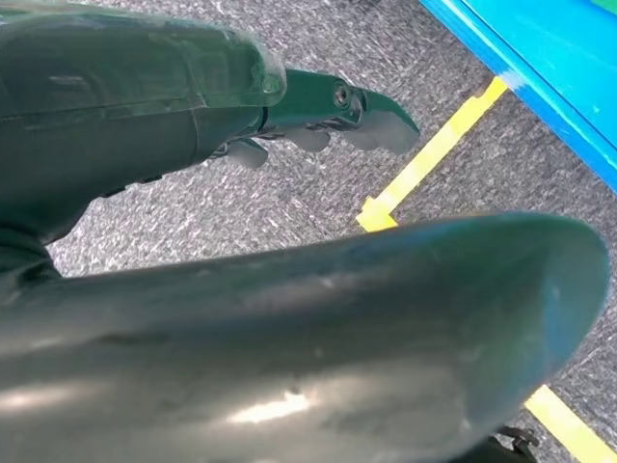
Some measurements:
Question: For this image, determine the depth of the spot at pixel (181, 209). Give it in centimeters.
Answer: 71.9 cm.

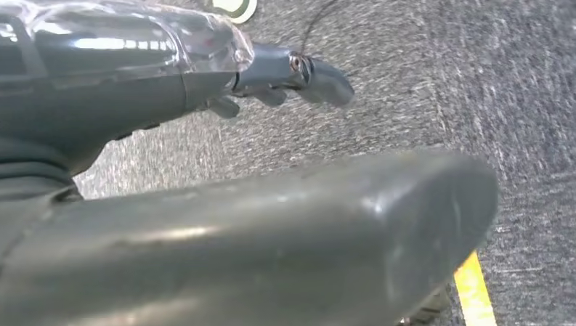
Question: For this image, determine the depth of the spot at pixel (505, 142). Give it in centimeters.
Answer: 50.3 cm.

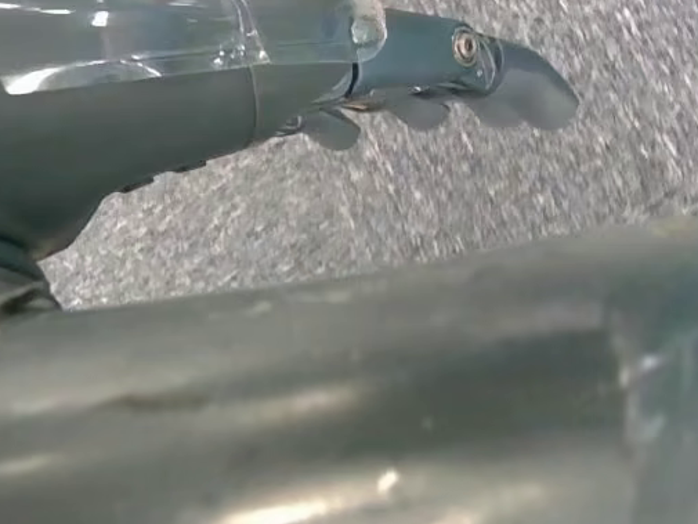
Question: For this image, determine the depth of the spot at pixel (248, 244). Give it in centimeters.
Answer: 74.4 cm.

